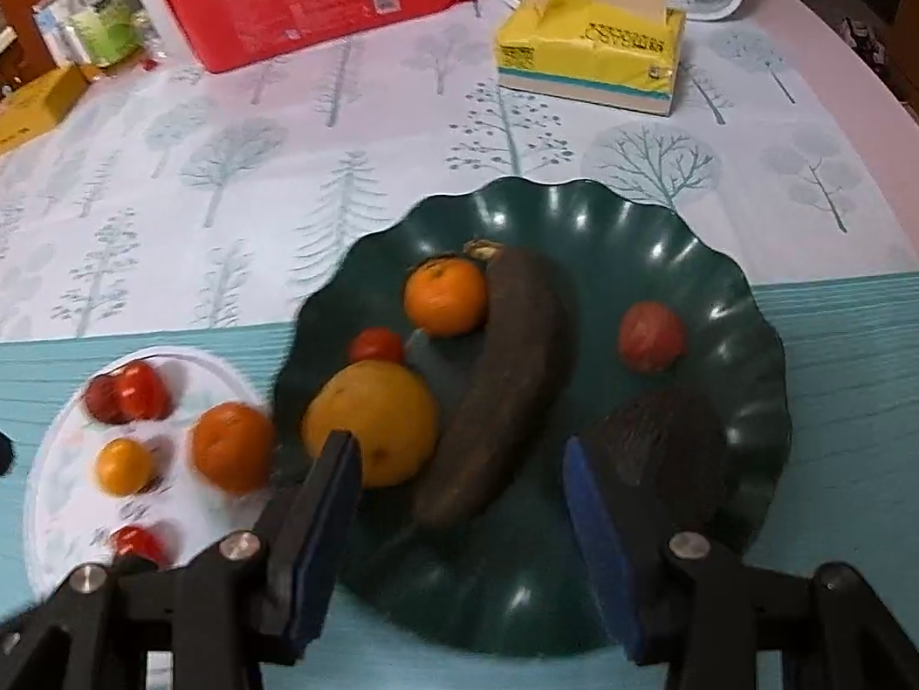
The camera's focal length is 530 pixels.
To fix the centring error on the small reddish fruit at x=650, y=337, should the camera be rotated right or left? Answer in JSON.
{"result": "right"}
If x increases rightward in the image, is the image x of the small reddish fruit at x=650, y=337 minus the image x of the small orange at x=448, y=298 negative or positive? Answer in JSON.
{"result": "positive"}
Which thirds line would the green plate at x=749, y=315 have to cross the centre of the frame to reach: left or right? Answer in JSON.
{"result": "left"}
